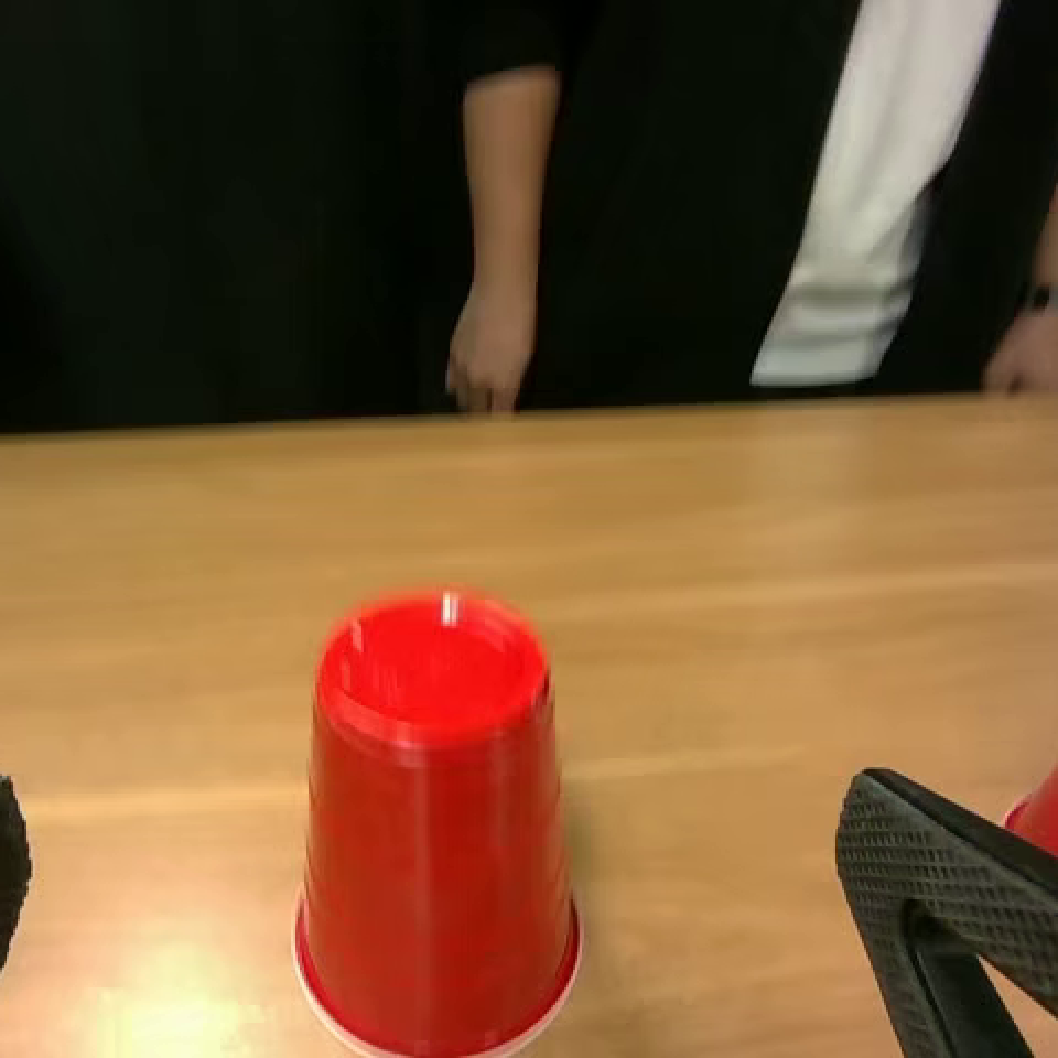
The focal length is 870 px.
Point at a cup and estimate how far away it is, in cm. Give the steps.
Position in the image: (437, 942)
Edge pixels: (309, 824), (560, 824)
Apparent size = 560 - 309 = 251 px
Real size ~ 6.9 cm
Depth = focal length * real size / apparent size = 870 * 6.9 / 251 = 23.9 cm
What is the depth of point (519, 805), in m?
0.220
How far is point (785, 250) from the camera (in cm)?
66.7
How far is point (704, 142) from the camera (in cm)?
62.5
